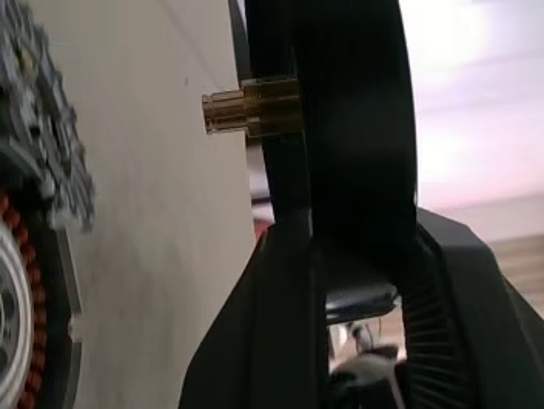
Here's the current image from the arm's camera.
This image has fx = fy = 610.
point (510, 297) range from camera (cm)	7.1
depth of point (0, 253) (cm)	16.5
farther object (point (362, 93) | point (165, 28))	point (165, 28)
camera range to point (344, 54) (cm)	7.8
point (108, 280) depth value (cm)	27.8
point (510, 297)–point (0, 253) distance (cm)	13.7
